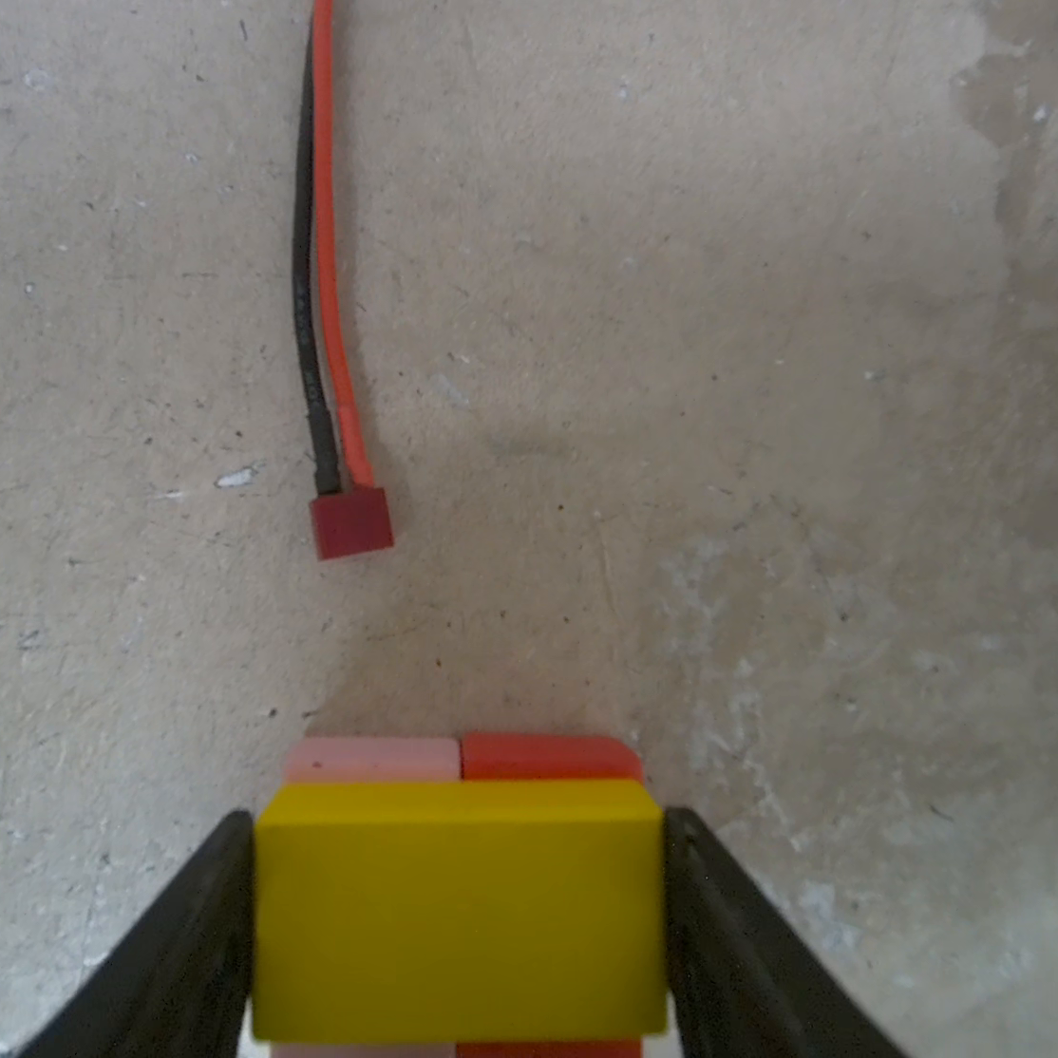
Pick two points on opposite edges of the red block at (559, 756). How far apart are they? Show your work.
Real size ~ 3.1 cm
Edge pixels: (461, 756), (638, 757)
Size in the image = sqrt((638 - 461)**2 + (757 - 756)**2) = 177 px
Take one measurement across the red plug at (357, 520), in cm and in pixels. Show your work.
Real size ~ 1.3 cm
Edge pixels: (314, 529), (388, 514)
Size in the image = sqrt((388 - 314)**2 + (529 - 514)**2) = 76 px
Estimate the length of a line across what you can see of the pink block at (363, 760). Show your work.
Real size ~ 3.0 cm
Edge pixels: (286, 760), (461, 760)
Size in the image = 461 - 286 = 175 px
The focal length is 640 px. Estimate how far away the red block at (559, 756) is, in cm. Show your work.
Distance = focal length * real size / size in the image = 640 * 3.1 / 177 = 11.2 cm
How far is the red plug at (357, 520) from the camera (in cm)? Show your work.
Distance = focal length * real size / size in the image = 640 * 1.3 / 76 = 10.9 cm
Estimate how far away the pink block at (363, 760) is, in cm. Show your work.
Distance = focal length * real size / size in the image = 640 * 3.0 / 175 = 11.0 cm
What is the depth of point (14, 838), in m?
0.12
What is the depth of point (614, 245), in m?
0.13
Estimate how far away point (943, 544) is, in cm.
12.6
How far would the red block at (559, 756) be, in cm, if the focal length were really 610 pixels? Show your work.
Distance = focal length * real size / size in the image = 610 * 3.1 / 177 = 10.7 cm
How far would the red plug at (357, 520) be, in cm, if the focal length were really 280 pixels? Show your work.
Distance = focal length * real size / size in the image = 280 * 1.3 / 76 = 4.8 cm
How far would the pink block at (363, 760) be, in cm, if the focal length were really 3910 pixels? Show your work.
Distance = focal length * real size / size in the image = 3910 * 3.0 / 175 = 67.0 cm
